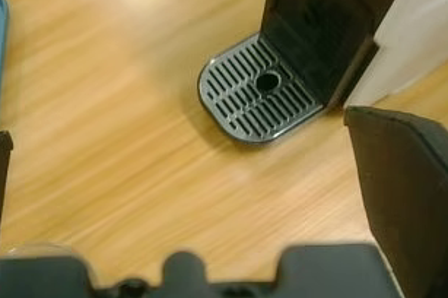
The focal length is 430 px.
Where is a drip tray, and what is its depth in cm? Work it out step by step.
Position in the image: (257, 100)
Edge pixels: (219, 55), (285, 132)
Span in the image = √((285 − 219)² + (132 − 55)²) = 101 px
True span ≈ 8.3 cm
Depth = focal length × true span / span in the image = 430 × 8.3 / 101 = 35.3 cm
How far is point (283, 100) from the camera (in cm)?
33.3
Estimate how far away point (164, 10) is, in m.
0.398
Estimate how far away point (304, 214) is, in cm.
32.8
